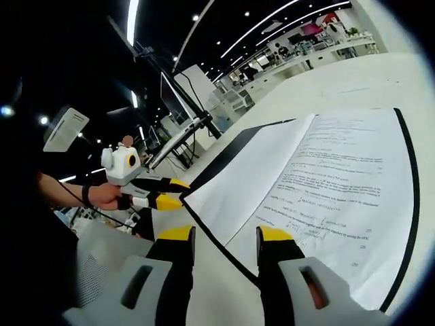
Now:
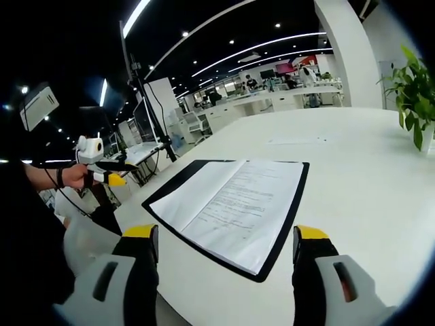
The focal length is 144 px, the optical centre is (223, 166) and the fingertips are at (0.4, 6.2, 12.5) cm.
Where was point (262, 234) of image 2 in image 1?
[389, 251]
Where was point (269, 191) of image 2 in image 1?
[372, 154]
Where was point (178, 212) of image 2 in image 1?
[223, 208]
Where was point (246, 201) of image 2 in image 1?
[341, 176]
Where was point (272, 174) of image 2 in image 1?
[363, 126]
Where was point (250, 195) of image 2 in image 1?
[344, 164]
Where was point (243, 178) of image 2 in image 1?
[323, 138]
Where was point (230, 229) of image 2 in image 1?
[323, 242]
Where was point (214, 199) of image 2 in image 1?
[282, 178]
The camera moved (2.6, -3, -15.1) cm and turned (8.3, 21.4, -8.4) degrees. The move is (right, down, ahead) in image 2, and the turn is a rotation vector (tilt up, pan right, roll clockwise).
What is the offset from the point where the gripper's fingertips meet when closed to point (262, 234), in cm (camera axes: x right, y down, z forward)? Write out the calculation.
In image 1: (389, 251)
Lens distortion: too large to triangulate
Depth by eye ≈ 21.3 cm
Right of the camera ≈ 6.5 cm
Down from the camera ≈ 11.3 cm
From the fingertips = (right, down, depth) - fingertips = (6.5, 11.3, 21.3) - (0.4, 6.2, 12.5) = (6.1, 5.1, 8.8) cm
Between the fingers? no
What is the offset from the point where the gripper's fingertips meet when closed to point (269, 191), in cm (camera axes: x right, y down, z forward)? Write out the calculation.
In image 1: (372, 154)
Lens distortion: too large to triangulate
Depth by eye ≈ 30.6 cm
Right of the camera ≈ 10.3 cm
Down from the camera ≈ 5.6 cm
From the fingertips = (right, down, depth) - fingertips = (10.3, 5.6, 30.6) - (0.4, 6.2, 12.5) = (9.9, -0.6, 18.1) cm
Between the fingers? no
